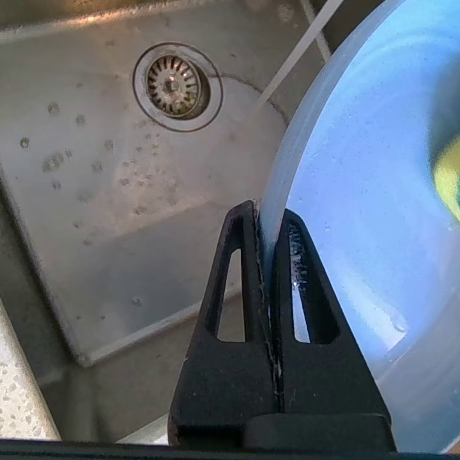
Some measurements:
Query: What's the minimum gripper opening that fits around the drain strainer at pixel (176, 80)?
Result: approx. 117 mm
